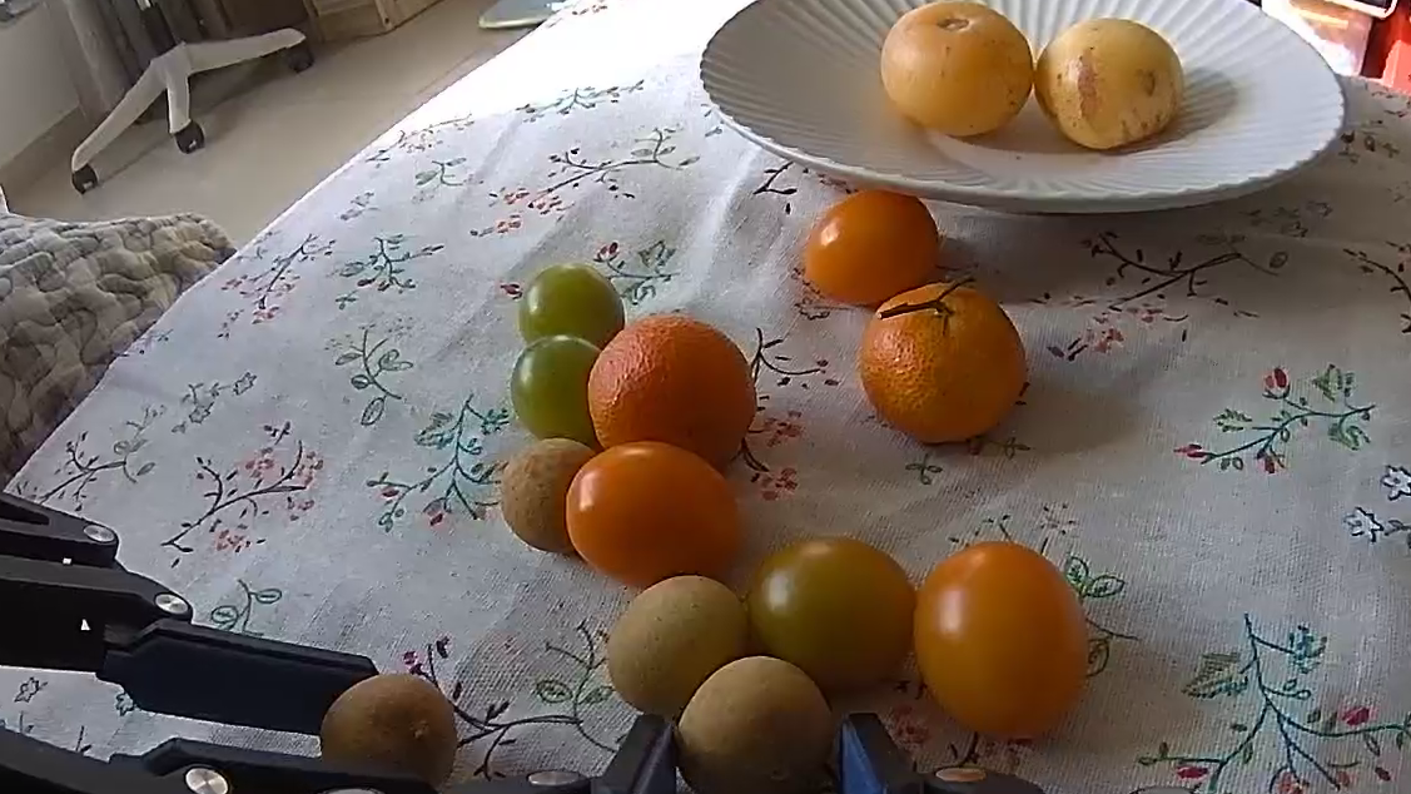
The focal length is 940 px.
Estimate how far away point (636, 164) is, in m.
0.309
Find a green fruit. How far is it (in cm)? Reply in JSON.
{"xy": [571, 299], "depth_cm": 23.4}
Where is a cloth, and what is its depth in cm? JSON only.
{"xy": [1385, 464], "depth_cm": 17.8}
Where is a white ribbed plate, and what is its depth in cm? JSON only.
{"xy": [794, 68], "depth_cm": 29.3}
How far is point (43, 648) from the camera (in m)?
0.134
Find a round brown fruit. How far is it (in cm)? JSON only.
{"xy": [953, 61], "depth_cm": 25.8}
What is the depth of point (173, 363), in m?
0.284
